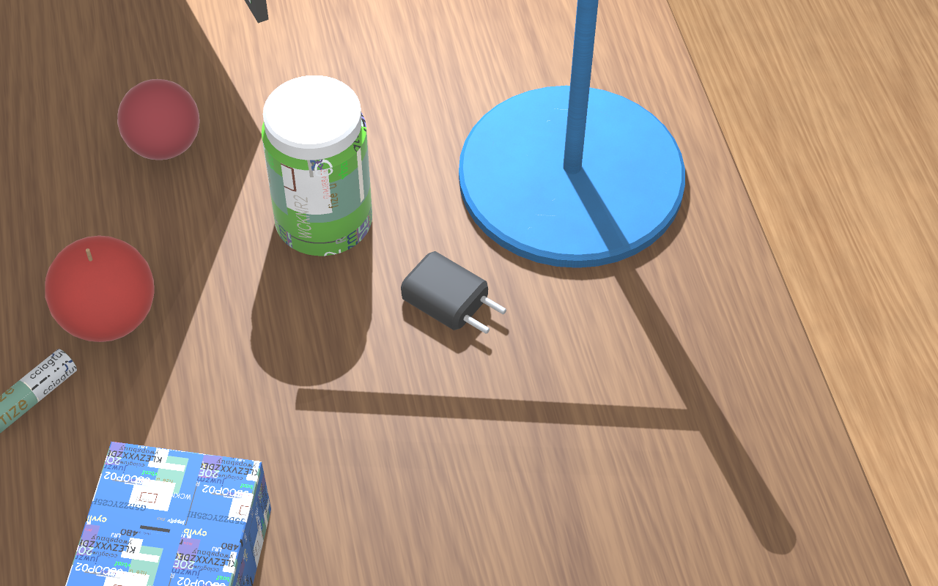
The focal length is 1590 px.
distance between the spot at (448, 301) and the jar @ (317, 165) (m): 0.12
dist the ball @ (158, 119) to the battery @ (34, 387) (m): 0.21
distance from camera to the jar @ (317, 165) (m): 1.00
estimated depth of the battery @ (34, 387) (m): 1.00
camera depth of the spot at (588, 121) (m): 1.14
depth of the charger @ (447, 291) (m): 1.04
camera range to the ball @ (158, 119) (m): 1.09
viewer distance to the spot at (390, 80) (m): 1.18
